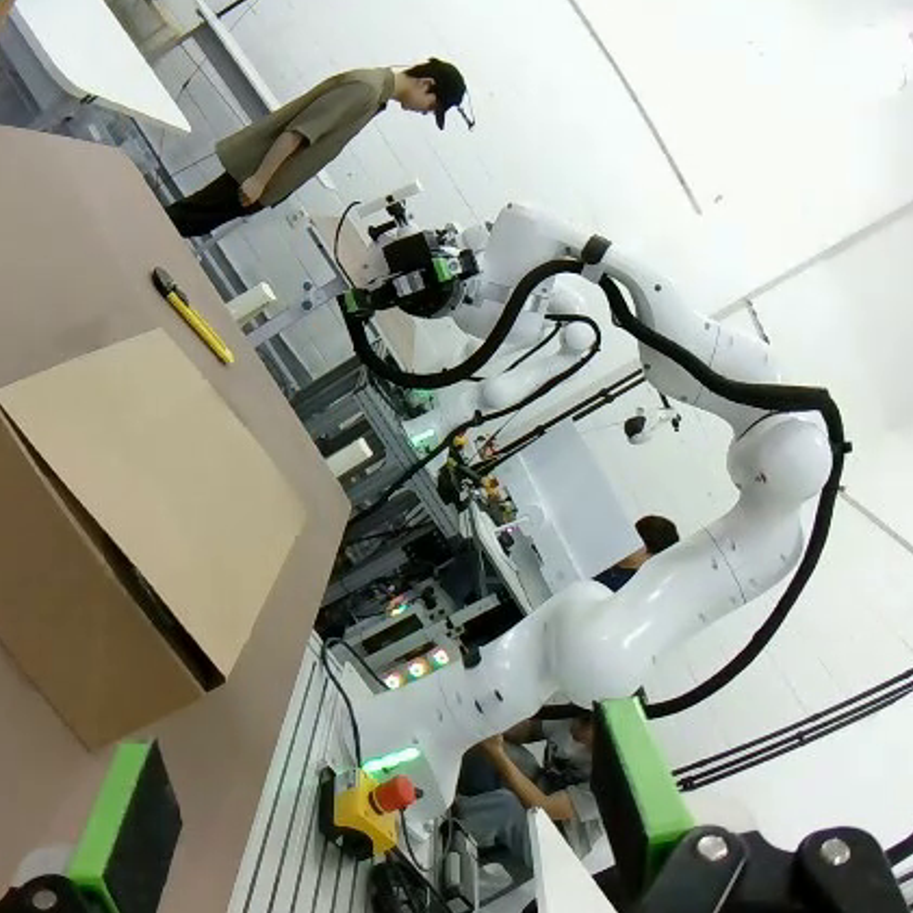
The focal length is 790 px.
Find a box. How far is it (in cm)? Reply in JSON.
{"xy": [100, 506], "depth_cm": 37.1}
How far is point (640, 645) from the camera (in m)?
0.879
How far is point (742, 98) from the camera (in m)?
3.321
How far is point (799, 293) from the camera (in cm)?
366.4
